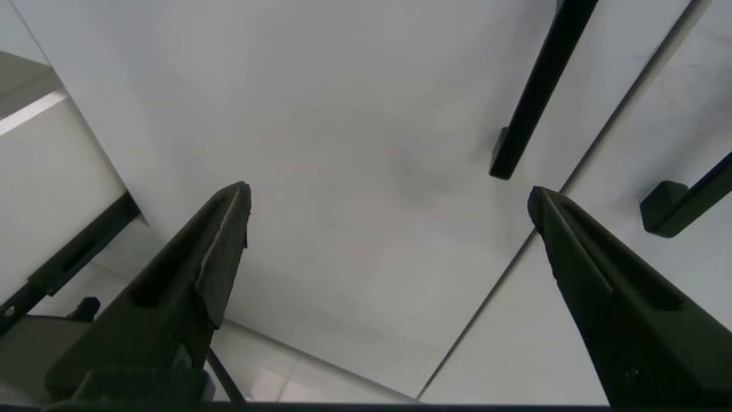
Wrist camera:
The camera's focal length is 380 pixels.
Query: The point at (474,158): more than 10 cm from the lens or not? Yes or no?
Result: yes
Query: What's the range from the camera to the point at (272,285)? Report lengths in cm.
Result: 43 cm
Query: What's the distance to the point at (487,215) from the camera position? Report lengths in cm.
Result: 25 cm
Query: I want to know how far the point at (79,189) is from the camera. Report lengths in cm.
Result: 37 cm
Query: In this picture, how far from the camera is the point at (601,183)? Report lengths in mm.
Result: 203 mm
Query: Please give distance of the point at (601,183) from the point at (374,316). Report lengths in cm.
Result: 25 cm
